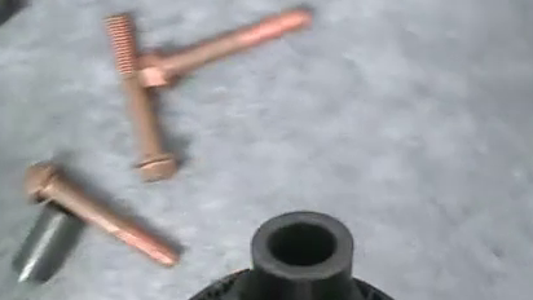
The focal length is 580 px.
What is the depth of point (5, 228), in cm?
27.3
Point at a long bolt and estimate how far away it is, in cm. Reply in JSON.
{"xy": [159, 70], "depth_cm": 24.9}
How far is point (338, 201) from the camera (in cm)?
26.7
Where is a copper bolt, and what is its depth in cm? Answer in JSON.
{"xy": [44, 182], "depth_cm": 25.5}
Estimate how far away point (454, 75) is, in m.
0.260
